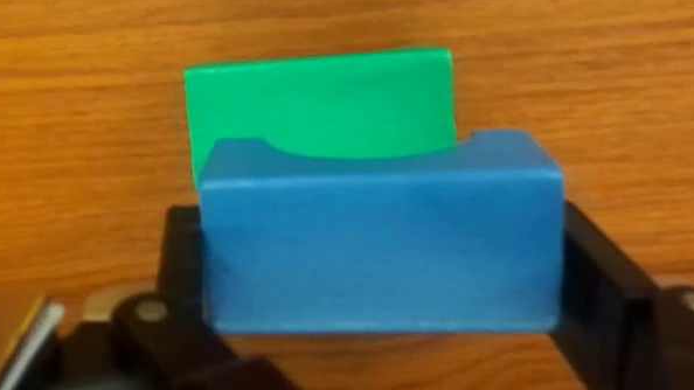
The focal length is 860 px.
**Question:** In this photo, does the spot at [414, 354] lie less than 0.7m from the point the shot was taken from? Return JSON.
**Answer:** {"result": true}

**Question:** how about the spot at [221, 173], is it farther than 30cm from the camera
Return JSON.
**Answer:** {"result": false}

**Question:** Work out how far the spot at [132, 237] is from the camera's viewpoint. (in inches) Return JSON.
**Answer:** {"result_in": 10.5}

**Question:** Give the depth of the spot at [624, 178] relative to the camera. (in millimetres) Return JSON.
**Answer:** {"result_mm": 265}

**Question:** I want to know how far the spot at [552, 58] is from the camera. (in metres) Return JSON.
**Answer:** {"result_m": 0.256}

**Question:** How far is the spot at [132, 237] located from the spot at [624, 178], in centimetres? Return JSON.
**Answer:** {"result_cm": 15.0}

